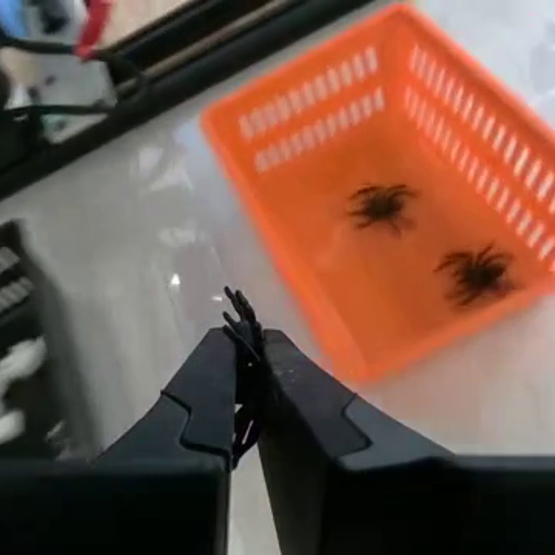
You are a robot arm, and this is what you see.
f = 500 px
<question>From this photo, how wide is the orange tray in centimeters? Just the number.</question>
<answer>11.0</answer>
